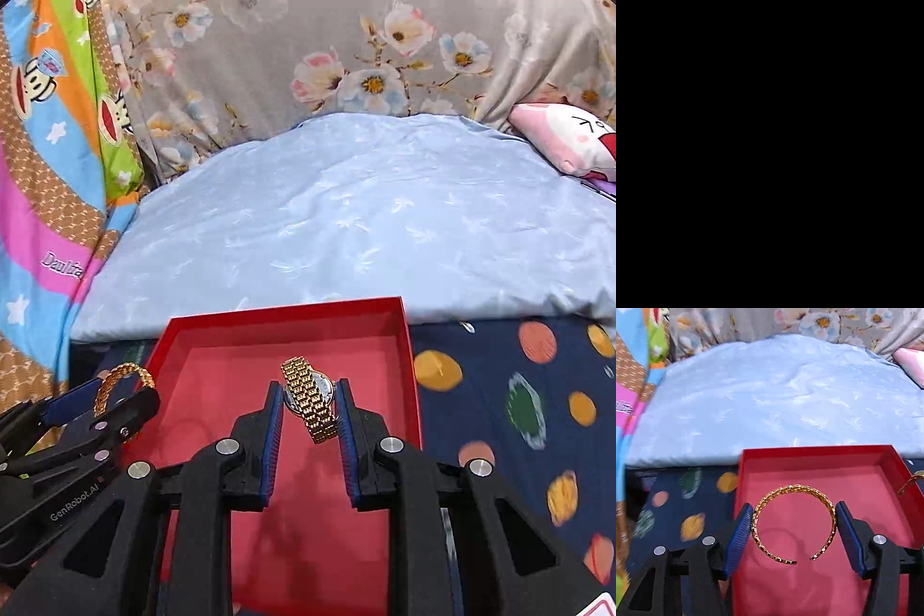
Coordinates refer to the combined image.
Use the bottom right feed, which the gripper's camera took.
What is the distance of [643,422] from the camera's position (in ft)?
1.078

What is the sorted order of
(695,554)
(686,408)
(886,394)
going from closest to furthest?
(695,554)
(686,408)
(886,394)

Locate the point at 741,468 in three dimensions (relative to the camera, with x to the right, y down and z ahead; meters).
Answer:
(-0.036, 0.007, 0.223)

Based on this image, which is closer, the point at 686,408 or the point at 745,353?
the point at 686,408

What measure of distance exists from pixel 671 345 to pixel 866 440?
933 millimetres

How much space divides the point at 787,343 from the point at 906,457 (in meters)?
0.783

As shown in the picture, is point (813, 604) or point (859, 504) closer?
point (813, 604)

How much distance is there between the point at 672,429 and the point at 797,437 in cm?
23.5

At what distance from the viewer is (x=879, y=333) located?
663mm

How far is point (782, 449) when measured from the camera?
24.7cm

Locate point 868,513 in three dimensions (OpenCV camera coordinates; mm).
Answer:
(137, 75, 217)

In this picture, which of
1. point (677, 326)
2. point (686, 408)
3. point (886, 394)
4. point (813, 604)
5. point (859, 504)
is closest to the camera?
point (813, 604)

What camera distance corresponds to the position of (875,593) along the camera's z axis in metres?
0.039

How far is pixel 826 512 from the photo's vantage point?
0.740 feet

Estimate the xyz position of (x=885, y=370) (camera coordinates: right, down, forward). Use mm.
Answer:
(547, -447, 650)

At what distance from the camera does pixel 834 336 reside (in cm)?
75.6

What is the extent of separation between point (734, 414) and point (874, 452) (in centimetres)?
26.4

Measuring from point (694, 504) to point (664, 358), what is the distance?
756 mm

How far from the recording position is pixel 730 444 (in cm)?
27.7

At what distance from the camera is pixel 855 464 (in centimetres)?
27.0

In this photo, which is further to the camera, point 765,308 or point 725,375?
point 765,308

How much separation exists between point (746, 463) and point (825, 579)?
18.8 centimetres

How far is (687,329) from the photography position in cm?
68.9
